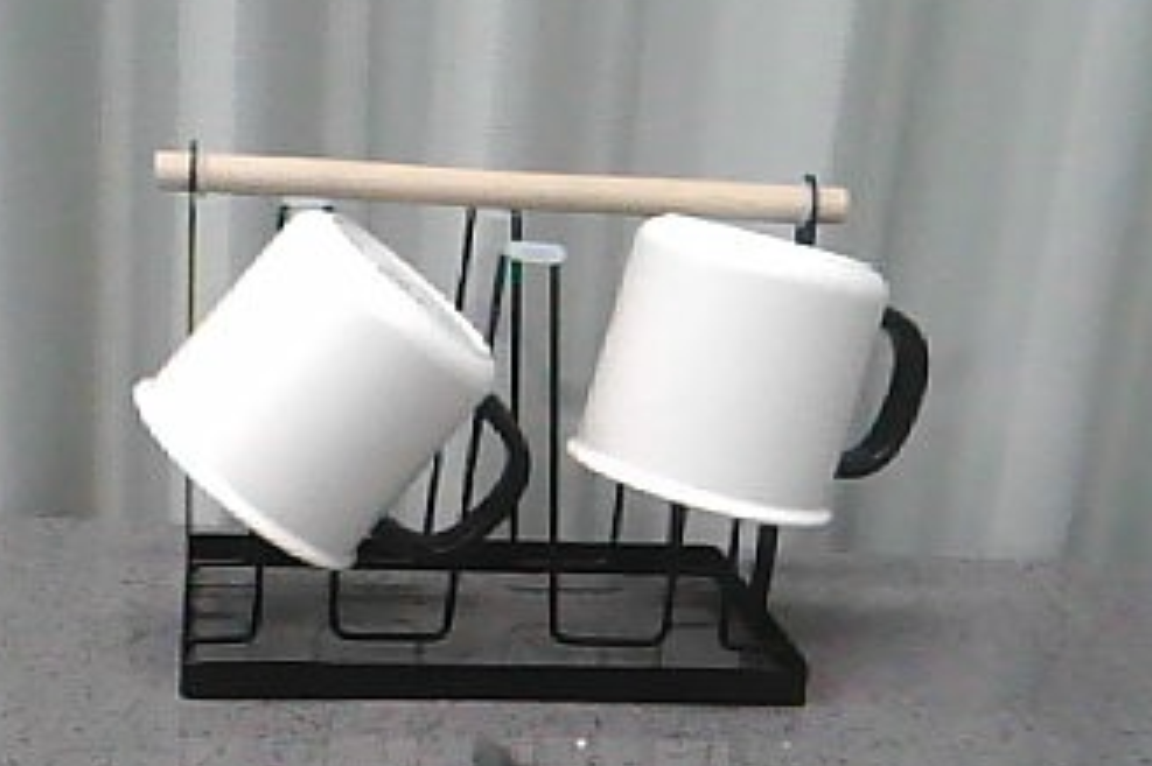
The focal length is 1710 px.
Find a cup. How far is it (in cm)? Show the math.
Pixel: (740, 344)
Edges: (716, 509), (802, 246)
Apparent span = sqrt((802 - 716)^2 + (509 - 246)^2) = 277 px
Real span ≈ 8.8 cm
Distance = focal length * real span / apparent span = 1710 * 8.8 / 277 = 54.3 cm
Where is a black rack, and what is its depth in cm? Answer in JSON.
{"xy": [530, 617], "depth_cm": 68.0}
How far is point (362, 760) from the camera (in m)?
0.56
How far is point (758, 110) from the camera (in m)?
0.73
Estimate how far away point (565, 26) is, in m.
0.72
